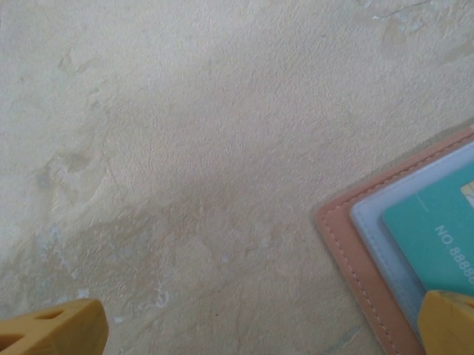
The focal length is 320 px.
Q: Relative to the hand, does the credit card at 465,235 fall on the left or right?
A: right
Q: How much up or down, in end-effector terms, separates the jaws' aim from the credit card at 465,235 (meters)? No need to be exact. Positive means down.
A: -0.02
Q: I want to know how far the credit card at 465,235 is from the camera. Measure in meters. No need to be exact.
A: 0.09
